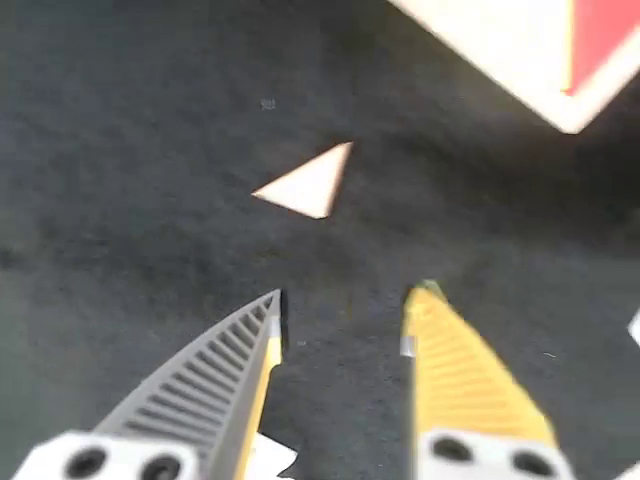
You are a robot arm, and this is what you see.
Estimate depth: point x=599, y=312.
Close to 21.8 cm.
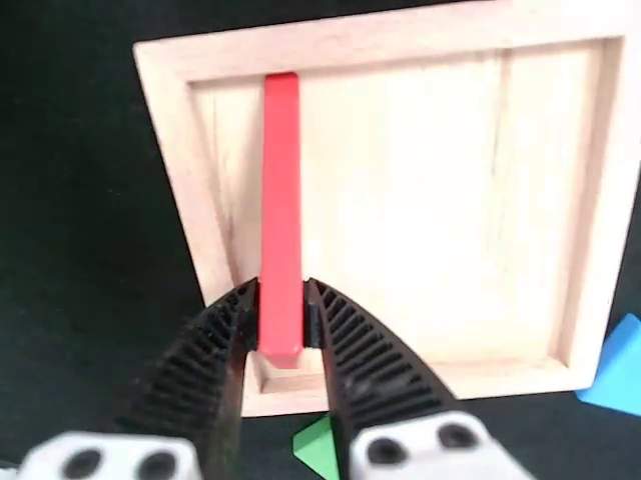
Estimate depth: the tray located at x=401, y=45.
Close to 11.2 cm.
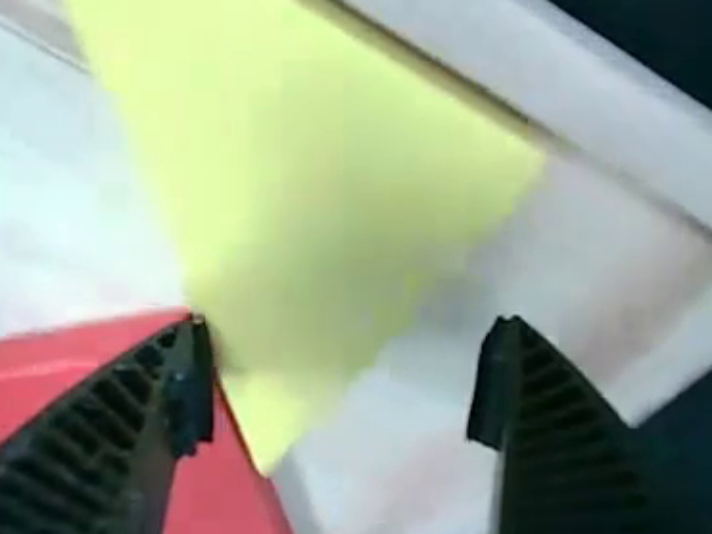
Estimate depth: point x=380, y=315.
Close to 13.5 cm.
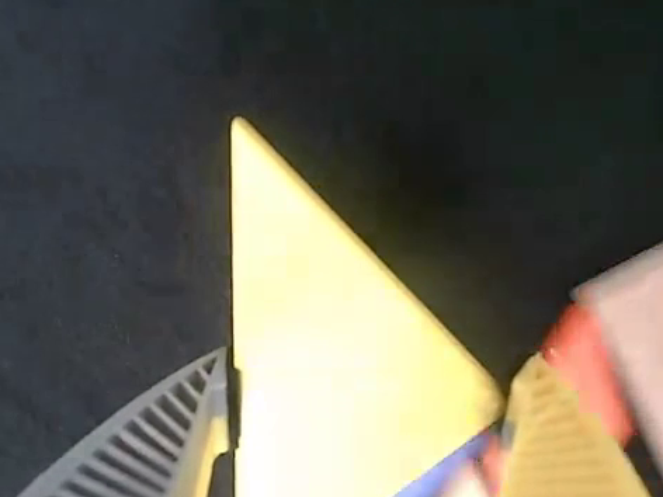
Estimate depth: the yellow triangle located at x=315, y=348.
Close to 11.9 cm.
